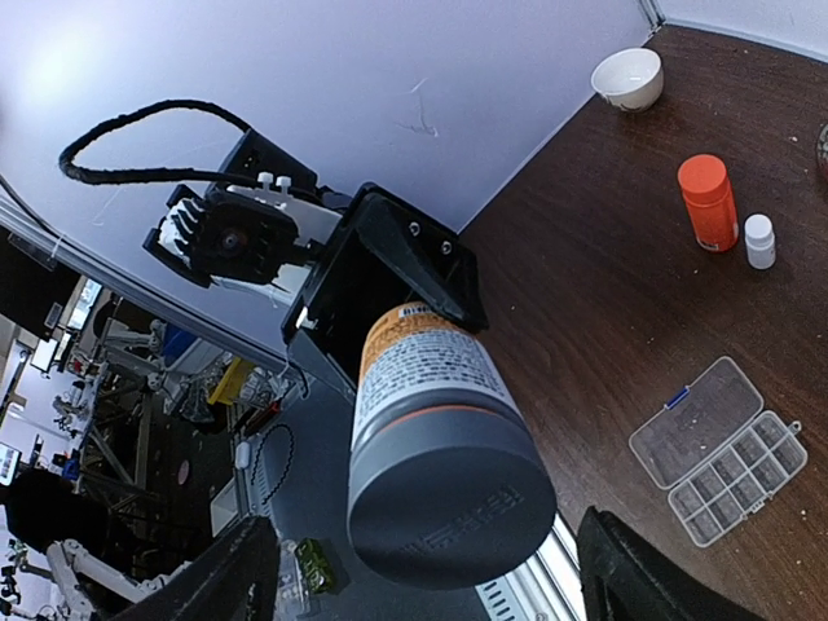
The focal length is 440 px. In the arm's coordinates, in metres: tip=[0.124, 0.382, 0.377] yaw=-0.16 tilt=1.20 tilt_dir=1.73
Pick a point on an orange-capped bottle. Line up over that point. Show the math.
Orange-capped bottle: pixel (703, 175)
Spot straight below the gripper: (429, 542)
Gap right in the picture ≈ 0.154 m
Gap up in the picture ≈ 0.303 m
Picture right, in the arm's axes = (cos(yaw), sin(yaw)) = (cos(-0.16), sin(-0.16)) = (0.987, -0.159)
Picture up, in the arm's axes = (-sin(yaw), cos(yaw)) = (0.159, 0.987)
Move = gap right * picture right + gap up * picture up = 0.154 * (0.987, -0.159) + 0.303 * (0.159, 0.987) = (0.200, 0.275) m
Goal = tip + move = (0.124, 0.382) + (0.200, 0.275) = (0.324, 0.657) m
Distance to move = sqrt(0.200^2 + 0.275^2) = 0.340 m
Already lined up (within 0.02 m)? 0.340 >= 0.02, so no
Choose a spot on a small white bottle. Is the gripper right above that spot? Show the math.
Small white bottle: pixel (760, 239)
Spot straight below the gripper: (429, 542)
Gap right in the picture ≈ 0.180 m
Gap up in the picture ≈ 0.245 m
Picture right, in the arm's axes = (cos(yaw), sin(yaw)) = (cos(-0.16), sin(-0.16)) = (0.987, -0.159)
Picture up, in the arm's axes = (-sin(yaw), cos(yaw)) = (0.159, 0.987)
Move = gap right * picture right + gap up * picture up = 0.180 * (0.987, -0.159) + 0.245 * (0.159, 0.987) = (0.217, 0.213) m
Goal = tip + move = (0.124, 0.382) + (0.217, 0.213) = (0.341, 0.595) m
Distance to move = sqrt(0.217^2 + 0.213^2) = 0.304 m
Lined up (within 0.02 m)? 0.304 >= 0.02, so no
